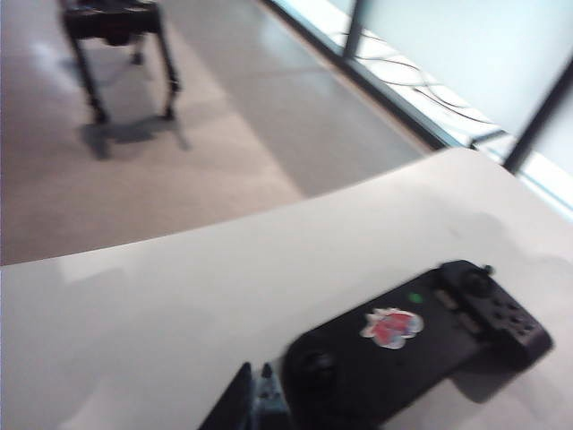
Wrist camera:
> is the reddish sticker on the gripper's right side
Yes.
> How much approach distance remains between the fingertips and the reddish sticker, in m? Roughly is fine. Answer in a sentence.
To be level with the reddish sticker, the gripper must still advance 0.18 m.
